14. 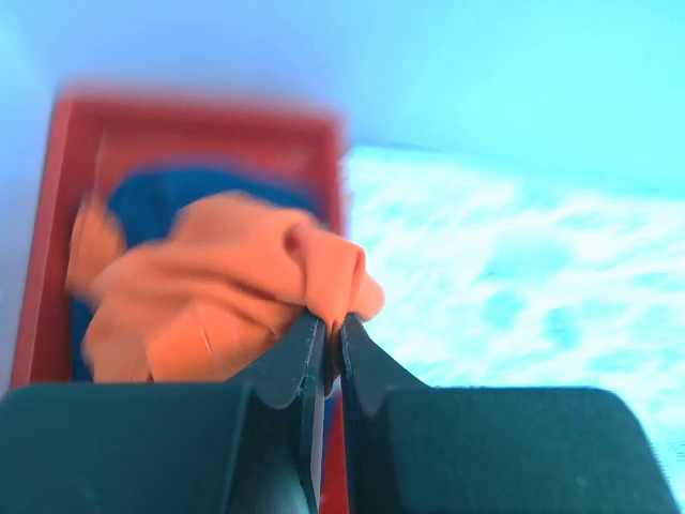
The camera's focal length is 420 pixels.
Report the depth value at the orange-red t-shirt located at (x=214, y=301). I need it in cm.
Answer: About 13.9 centimetres
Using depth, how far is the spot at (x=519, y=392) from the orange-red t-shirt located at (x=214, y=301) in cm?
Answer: About 11.9 centimetres
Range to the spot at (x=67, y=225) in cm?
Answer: About 41.5 centimetres
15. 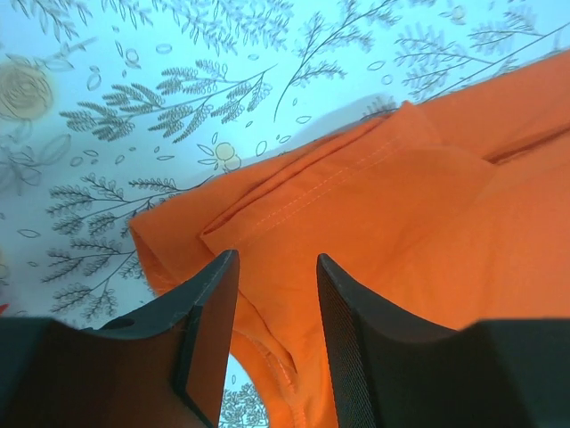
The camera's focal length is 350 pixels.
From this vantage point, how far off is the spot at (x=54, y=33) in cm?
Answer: About 16.7 centimetres
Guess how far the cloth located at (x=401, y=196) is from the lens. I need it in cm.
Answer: About 21.5 centimetres
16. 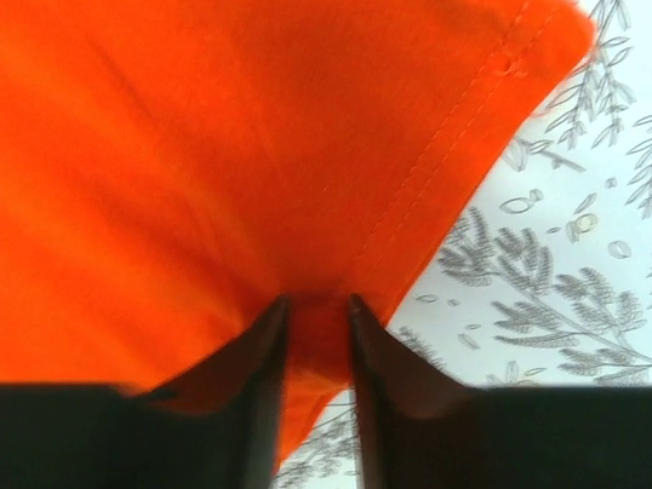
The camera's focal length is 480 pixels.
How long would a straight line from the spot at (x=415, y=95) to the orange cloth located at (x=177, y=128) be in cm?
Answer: About 6.6 centimetres
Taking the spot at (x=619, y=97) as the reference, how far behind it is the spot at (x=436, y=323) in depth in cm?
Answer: About 3.0 centimetres
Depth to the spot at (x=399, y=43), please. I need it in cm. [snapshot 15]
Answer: About 21.1 centimetres
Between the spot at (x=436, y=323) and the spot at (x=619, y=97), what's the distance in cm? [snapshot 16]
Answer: About 8.6 centimetres
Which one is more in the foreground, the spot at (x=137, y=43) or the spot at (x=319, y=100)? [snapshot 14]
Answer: The spot at (x=137, y=43)
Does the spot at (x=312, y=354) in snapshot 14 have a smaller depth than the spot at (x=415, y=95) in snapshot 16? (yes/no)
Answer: Yes
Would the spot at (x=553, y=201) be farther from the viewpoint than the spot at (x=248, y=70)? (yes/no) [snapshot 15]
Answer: Yes
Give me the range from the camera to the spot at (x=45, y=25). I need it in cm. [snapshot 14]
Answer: About 35.5 centimetres
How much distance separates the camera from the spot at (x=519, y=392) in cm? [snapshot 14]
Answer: About 3.3 centimetres
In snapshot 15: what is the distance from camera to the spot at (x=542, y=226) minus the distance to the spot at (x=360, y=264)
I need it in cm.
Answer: About 5.8 centimetres
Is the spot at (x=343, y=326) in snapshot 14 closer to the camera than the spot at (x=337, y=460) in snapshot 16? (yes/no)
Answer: Yes
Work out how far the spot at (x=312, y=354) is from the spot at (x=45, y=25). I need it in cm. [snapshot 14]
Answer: About 41.7 centimetres
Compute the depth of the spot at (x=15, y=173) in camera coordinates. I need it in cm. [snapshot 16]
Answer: About 13.2 centimetres
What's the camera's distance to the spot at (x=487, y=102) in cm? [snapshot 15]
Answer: About 23.1 centimetres
